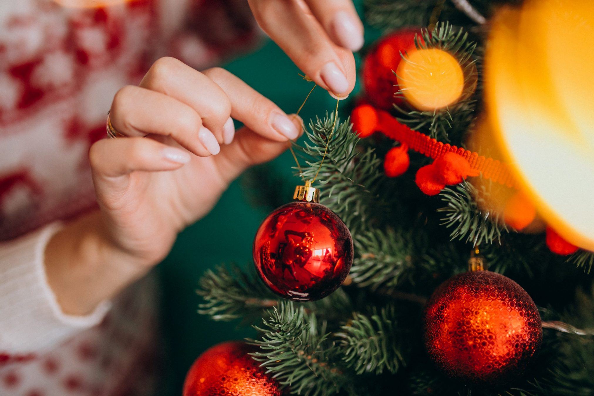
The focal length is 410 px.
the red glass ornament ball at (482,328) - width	7 centimetres.
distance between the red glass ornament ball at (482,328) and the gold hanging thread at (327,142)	14 centimetres.
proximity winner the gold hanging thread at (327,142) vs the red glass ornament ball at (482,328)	The red glass ornament ball.
